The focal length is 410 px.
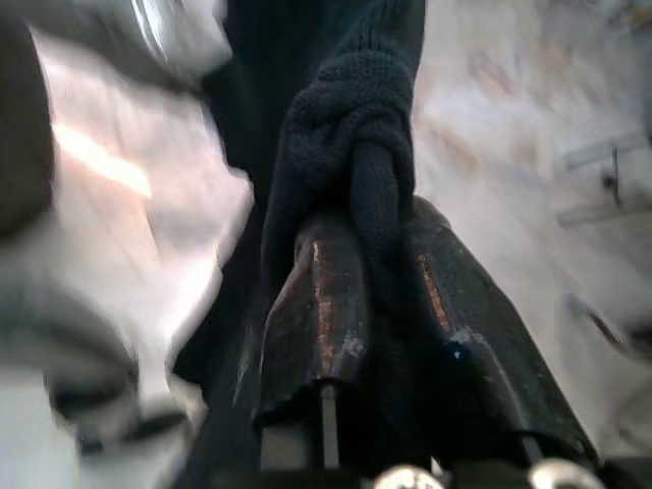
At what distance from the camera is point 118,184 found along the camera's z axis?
39.74 inches

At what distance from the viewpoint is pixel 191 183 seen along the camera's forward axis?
3.478 ft

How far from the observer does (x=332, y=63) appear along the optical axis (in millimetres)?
80

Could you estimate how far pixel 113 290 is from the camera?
87.1 cm

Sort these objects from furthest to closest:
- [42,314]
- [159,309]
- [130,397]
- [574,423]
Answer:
[159,309], [130,397], [42,314], [574,423]

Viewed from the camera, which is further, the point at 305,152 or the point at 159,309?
the point at 159,309

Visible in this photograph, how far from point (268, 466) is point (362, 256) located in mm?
35

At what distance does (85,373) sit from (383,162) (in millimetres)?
460

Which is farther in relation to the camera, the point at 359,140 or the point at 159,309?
the point at 159,309

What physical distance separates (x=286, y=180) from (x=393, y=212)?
23 millimetres

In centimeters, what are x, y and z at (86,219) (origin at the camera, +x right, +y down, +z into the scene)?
(-54.3, -5.1, 94.4)

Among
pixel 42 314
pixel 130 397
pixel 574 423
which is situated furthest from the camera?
pixel 130 397

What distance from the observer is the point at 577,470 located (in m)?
0.060

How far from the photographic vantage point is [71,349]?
0.395 metres

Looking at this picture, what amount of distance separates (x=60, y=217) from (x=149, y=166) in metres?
0.237

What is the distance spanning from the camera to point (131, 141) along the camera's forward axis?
42.86 inches

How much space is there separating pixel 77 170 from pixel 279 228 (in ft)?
3.622

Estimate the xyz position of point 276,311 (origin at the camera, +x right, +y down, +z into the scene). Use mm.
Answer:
(-7, 11, 63)

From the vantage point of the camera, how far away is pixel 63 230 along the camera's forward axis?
36.22 inches

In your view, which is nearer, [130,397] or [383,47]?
[383,47]

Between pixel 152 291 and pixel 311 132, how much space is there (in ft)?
2.923

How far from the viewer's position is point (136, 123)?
3.685ft

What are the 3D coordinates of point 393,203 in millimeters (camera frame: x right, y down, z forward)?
(12, -7, 73)
